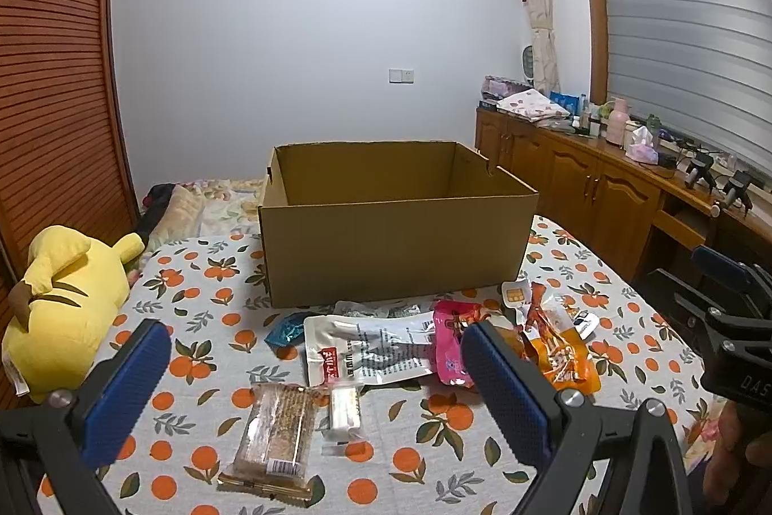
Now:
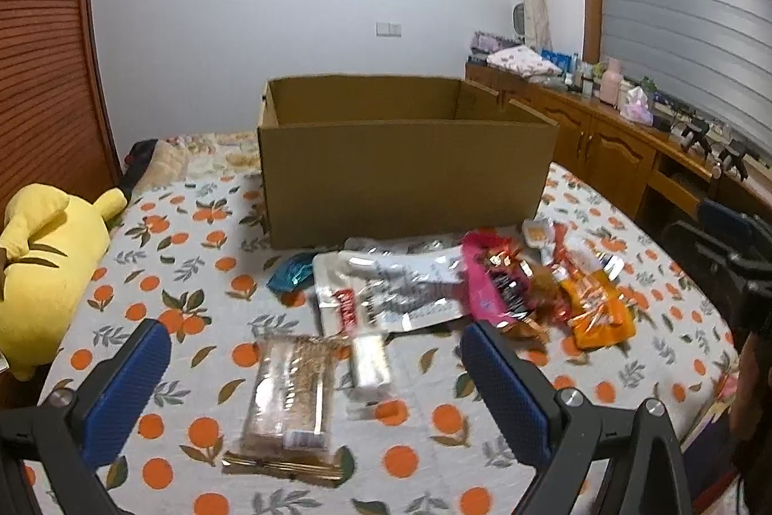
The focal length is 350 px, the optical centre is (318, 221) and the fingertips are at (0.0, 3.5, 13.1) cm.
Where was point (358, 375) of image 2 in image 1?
[333, 419]
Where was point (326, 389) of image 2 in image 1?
[305, 429]
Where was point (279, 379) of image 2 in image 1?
[267, 419]
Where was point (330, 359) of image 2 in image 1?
[311, 405]
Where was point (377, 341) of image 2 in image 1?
[351, 393]
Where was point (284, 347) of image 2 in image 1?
[273, 393]
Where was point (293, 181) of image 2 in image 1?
[291, 253]
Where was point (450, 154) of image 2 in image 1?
[432, 228]
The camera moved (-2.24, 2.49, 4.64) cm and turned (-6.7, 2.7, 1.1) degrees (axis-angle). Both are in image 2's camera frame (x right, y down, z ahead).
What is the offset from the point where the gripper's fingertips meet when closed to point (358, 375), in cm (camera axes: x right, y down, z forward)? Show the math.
Same point in image 1: (333, 419)
Lens distortion: significant, but it mostly cancels in the depth
Without the rotation = (333, 419) rotated by (6.7, -2.7, -1.1) degrees = (319, 368)
Disparity in x = 319 - 358 = -39 px
Pixels from centre = 319 - 318 = 1 px
Depth = (focal length * move right - pixels from centre * move ahead) / disparity = (350 * (-2.24) - 1 * 4.64) / (-39) = (-784 - 4.64) / (-39) = -788.64 / (-39) = 20.2 cm
Right of the camera ~ 2.5 cm
Down from the camera ~ 9.6 cm
Offset = (right, down, depth) - fingertips = (2.5, 9.6, 20.2) - (0.0, 3.5, 13.1) = (2.5, 6.1, 7.1) cm
Between the fingers? no
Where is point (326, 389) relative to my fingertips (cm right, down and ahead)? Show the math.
Same point in image 1: (305, 429)
Lens distortion: significant, but it mostly cancels in the depth
Without the rotation = (305, 429) rotated by (6.7, -2.7, -1.1) degrees = (293, 378)
Disparity in x = 293 - 326 = -33 px
Pixels from centre = 293 - 318 = -25 px
Depth = (focal length * move right - pixels from centre * move ahead) / disparity = (350 * (-2.24) - (-25) * 4.64) / (-33) = (-784 - (-116)) / (-33) = -668 / (-33) = 20.2 cm
Right of the camera ~ 0.5 cm
Down from the camera ~ 10.5 cm
Offset = (right, down, depth) - fingertips = (0.5, 10.5, 20.2) - (0.0, 3.5, 13.1) = (0.5, 7.0, 7.1) cm
Between the fingers? no
